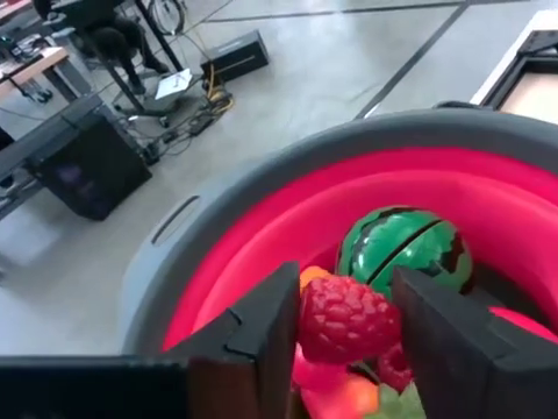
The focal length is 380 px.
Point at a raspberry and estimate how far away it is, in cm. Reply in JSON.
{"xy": [349, 318], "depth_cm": 9.1}
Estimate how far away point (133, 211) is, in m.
2.242
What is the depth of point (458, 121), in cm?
16.6
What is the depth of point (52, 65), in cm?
209.9
